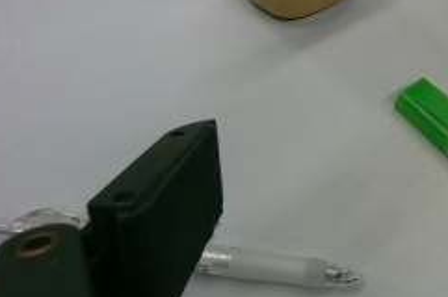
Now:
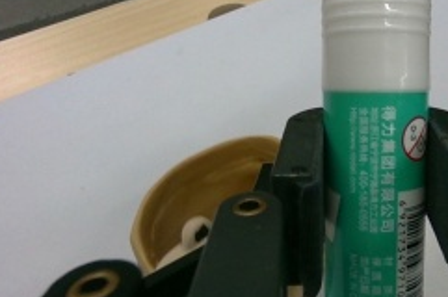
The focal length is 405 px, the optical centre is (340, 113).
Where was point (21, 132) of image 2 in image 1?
out of view
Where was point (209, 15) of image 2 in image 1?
out of view
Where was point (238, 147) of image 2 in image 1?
out of view
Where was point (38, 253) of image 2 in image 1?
out of view
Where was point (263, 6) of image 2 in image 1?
out of view
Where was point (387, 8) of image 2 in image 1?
out of view
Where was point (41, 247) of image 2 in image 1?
out of view
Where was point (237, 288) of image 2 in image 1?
on the gripper
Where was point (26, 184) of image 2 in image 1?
out of view
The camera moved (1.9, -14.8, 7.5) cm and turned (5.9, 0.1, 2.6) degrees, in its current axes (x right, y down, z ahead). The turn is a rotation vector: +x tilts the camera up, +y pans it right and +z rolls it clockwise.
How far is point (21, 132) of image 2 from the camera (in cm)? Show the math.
Same point in image 1: out of view, so can't triangulate
Depth by eye ≈ 25.7 cm
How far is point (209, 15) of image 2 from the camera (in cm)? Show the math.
Same point in image 1: out of view, so can't triangulate
Depth by eye ≈ 38.9 cm
